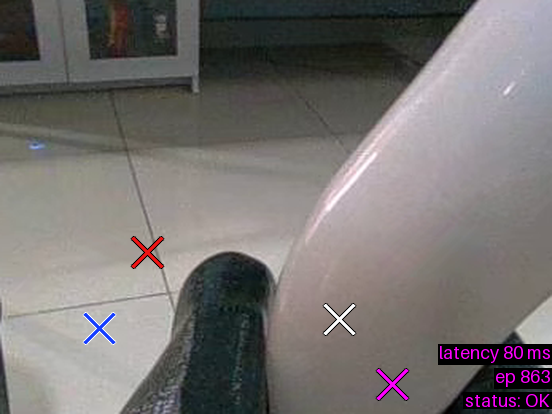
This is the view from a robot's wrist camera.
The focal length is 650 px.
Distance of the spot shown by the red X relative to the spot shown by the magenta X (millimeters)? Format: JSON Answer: {"answer_mm": 1091}
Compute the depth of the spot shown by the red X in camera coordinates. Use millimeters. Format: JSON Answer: {"answer_mm": 1122}
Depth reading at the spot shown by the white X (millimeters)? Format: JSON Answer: {"answer_mm": 59}
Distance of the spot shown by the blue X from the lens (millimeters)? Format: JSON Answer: {"answer_mm": 955}
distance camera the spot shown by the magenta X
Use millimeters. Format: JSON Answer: {"answer_mm": 59}
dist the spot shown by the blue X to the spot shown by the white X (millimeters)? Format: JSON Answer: {"answer_mm": 952}
